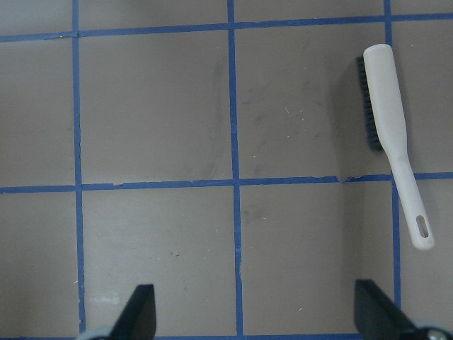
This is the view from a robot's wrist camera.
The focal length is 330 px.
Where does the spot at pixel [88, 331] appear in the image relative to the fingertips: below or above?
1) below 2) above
1
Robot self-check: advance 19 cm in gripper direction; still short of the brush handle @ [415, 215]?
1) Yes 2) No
1
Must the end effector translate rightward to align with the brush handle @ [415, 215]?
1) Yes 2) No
1
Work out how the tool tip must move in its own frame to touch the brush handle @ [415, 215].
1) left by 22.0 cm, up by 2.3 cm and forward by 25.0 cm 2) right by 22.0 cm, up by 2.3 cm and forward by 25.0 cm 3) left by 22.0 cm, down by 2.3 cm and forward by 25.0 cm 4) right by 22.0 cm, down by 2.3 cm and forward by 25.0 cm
4
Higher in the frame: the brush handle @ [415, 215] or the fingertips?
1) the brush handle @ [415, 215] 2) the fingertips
1
